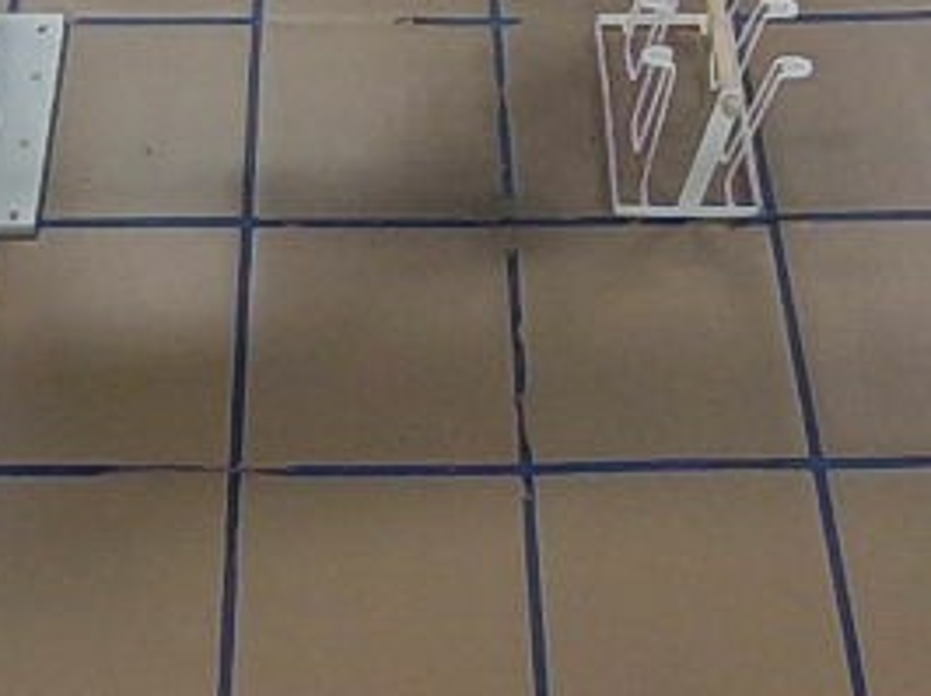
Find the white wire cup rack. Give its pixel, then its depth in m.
(684, 110), 1.228 m
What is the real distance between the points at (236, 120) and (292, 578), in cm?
45.2
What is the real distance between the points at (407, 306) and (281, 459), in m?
0.181
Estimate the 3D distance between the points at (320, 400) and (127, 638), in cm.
24.7
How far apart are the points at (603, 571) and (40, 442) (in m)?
0.472
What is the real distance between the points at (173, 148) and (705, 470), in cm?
56.4
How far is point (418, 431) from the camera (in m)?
1.079
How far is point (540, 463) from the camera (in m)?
1.061
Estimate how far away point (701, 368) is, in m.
1.106
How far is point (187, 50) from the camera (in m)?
1.280
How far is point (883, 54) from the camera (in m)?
1.265
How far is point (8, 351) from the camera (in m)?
1.118
